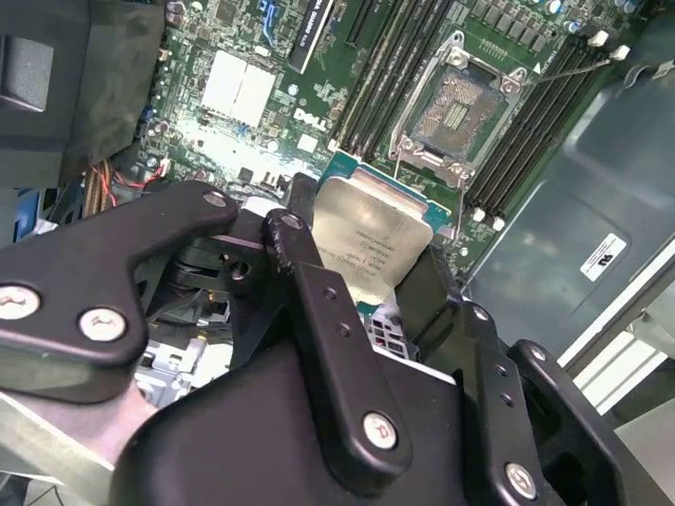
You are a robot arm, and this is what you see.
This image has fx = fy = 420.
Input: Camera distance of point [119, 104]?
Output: 0.252 m
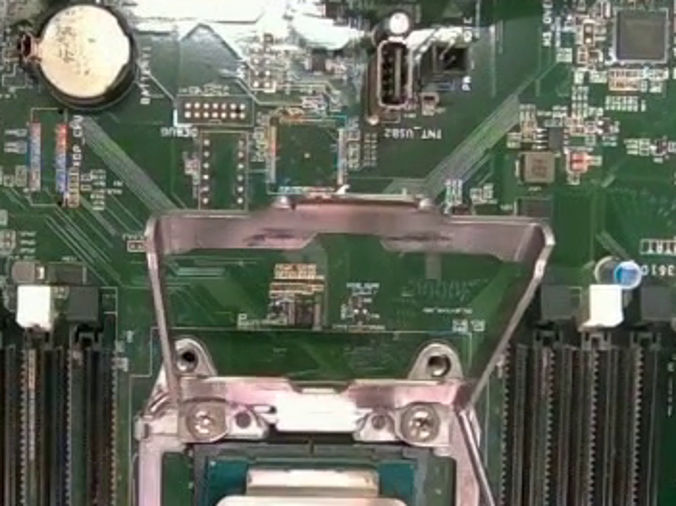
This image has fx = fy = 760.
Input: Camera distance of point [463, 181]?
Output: 0.176 m
